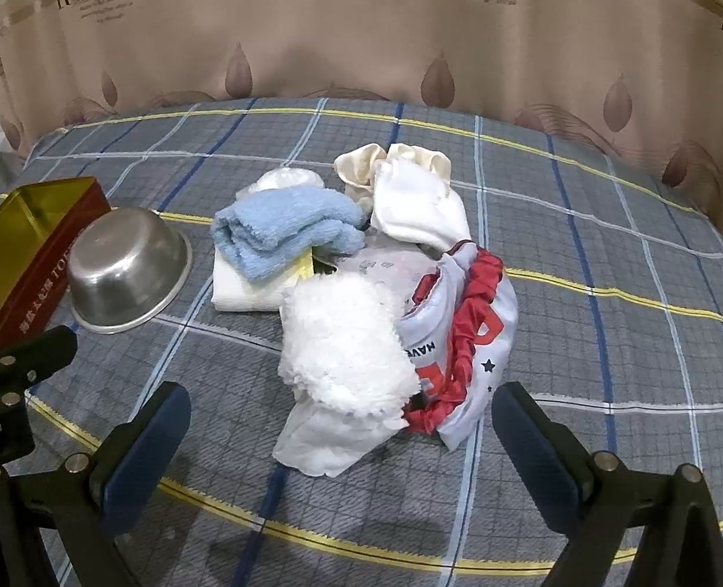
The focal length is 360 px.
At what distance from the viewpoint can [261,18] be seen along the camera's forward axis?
0.357 metres

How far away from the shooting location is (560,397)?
0.209 meters

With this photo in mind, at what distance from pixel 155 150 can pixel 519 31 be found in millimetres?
485

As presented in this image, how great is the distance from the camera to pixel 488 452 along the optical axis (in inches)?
7.43

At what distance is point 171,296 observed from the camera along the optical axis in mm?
251

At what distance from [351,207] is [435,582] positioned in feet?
0.821

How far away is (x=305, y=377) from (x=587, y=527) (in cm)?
11.6

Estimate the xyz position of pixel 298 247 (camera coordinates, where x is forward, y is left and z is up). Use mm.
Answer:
(227, 40, 29)

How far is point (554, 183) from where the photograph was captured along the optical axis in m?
0.360

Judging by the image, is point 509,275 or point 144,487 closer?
point 144,487

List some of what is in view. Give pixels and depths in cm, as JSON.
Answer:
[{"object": "red frill", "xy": [465, 340], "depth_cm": 19.1}, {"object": "blue fuzzy towel", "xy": [285, 229], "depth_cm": 21.5}, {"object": "folded white cloth", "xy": [250, 293], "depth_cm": 23.3}, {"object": "checked tablecloth", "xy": [606, 258], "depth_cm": 29.3}, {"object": "fluffy white cloth", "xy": [344, 346], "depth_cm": 15.2}]

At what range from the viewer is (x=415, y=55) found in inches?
14.96

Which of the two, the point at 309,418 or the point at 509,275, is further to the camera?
the point at 509,275

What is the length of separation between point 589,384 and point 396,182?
20.3cm

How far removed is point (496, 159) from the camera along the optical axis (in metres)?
0.379

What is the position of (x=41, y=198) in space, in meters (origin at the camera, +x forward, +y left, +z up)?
(0.297, 0.386, 0.112)

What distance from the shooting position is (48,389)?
188mm

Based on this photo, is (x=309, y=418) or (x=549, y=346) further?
(x=549, y=346)
